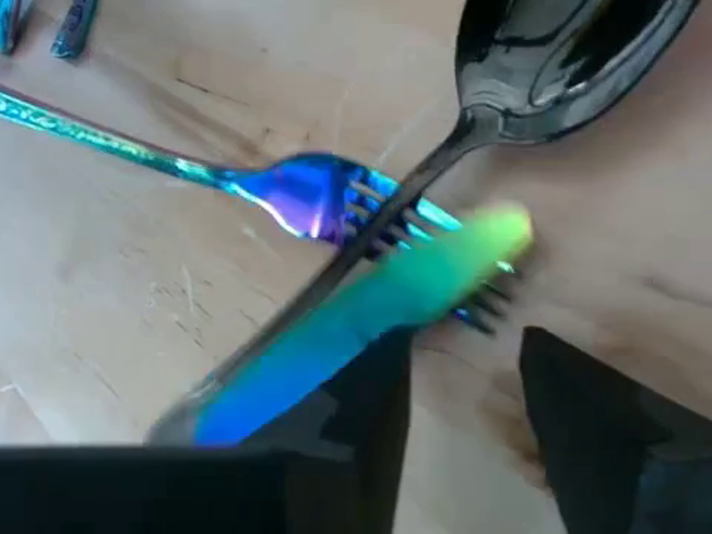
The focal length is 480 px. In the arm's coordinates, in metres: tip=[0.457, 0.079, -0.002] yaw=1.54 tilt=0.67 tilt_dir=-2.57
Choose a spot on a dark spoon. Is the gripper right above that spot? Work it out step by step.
Dark spoon: pixel (576, 61)
Spot straight below the gripper: (486, 347)
Offset right in the picture ≈ 0.027 m
Offset up in the picture ≈ 0.062 m
Picture right, in the arm's axes = (cos(yaw), sin(yaw)) = (cos(1.54), sin(1.54)) = (0.031, 1.000)
Picture up, in the arm's axes = (-sin(yaw), cos(yaw)) = (-1.000, 0.031)
Move = offset right × picture right + offset up × picture up = 0.027 × (0.031, 1.000) + 0.062 × (-1.000, 0.031) = (-0.061, 0.029) m
Target = tip + move = (0.457, 0.079) + (-0.061, 0.029) = (0.396, 0.108) m
Distance to move = √((-0.061)² + 0.029²) = 0.068 m
Lined up (within 0.02 m)? 0.068 ≥ 0.02, so no
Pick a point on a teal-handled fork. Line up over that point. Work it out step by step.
Teal-handled fork: pixel (272, 190)
Spot straight below the gripper: (486, 347)
Offset right in the picture ≈ -0.067 m
Offset up in the picture ≈ 0.048 m
Picture right, in the arm's axes = (cos(yaw), sin(yaw)) = (cos(1.54), sin(1.54)) = (0.031, 1.000)
Picture up, in the arm's axes = (-sin(yaw), cos(yaw)) = (-1.000, 0.031)
Move = offset right × picture right + offset up × picture up = -0.067 × (0.031, 1.000) + 0.048 × (-1.000, 0.031) = (-0.050, -0.066) m
Target = tip + move = (0.457, 0.079) + (-0.050, -0.066) = (0.407, 0.013) m
Distance to move = √((-0.050)² + (-0.066)²) = 0.083 m
Lined up already (within 0.02 m)? 0.083 ≥ 0.02, so no
